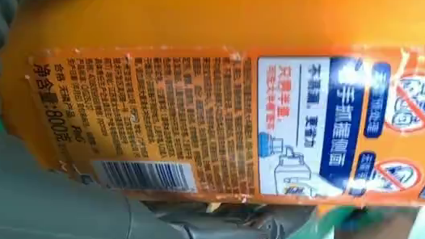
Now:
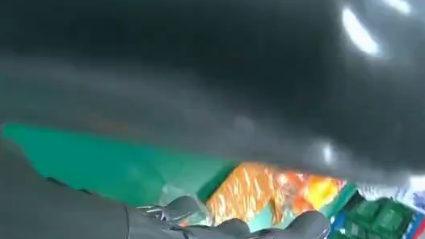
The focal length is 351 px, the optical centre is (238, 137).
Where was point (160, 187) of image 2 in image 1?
hidden
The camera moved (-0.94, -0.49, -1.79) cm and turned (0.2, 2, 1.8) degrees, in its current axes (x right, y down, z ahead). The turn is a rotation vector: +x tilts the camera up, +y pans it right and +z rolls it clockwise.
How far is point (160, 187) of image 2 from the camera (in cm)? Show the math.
Same point in image 1: hidden, so can't triangulate
Estimated depth ≈ 37.1 cm
